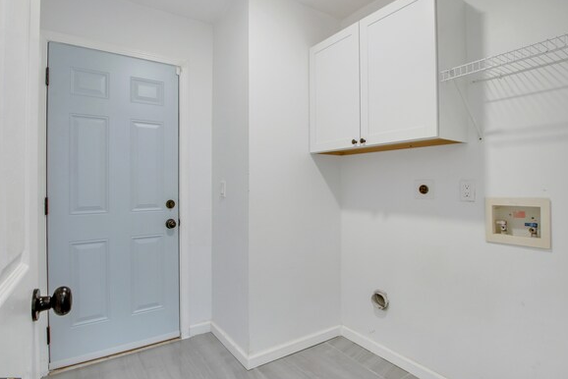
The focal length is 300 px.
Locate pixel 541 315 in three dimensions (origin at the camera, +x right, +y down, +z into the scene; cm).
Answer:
(121, 59, 143)

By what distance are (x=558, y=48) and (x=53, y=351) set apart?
3.18 metres

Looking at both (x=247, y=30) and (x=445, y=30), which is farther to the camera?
(x=247, y=30)

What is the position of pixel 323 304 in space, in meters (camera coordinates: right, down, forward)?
(0.31, 0.91, 2.35)

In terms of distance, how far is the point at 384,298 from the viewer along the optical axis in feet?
6.88

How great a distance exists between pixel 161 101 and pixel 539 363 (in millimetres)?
2771

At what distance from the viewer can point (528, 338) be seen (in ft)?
4.83

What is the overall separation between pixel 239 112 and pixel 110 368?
1.95m

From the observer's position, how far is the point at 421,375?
186cm

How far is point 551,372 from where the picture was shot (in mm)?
1405

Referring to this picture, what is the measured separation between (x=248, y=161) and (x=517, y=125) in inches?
58.7

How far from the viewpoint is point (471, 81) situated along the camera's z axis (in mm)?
1659

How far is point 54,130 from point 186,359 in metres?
1.80

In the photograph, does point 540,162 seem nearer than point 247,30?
Yes

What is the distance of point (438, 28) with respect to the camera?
153 centimetres

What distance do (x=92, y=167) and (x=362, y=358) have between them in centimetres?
231

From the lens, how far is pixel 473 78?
1.67 meters

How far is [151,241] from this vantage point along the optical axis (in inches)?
88.5

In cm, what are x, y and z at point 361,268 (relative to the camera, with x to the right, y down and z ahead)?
(59, 61, 229)

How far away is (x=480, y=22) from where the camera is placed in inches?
64.3

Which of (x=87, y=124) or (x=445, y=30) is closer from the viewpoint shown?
(x=445, y=30)
